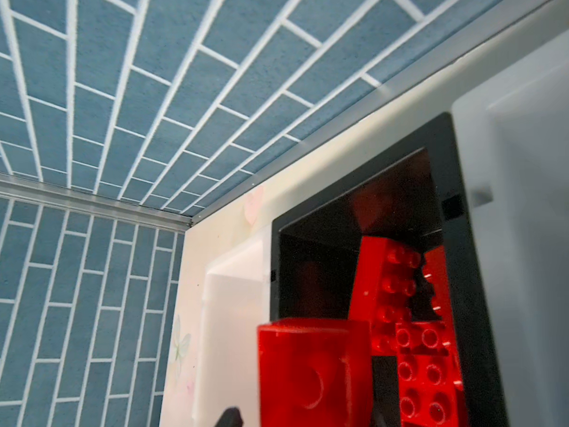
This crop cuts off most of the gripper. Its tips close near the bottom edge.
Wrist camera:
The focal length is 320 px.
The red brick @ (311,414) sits 0.6 in from the gripper's fingertips.
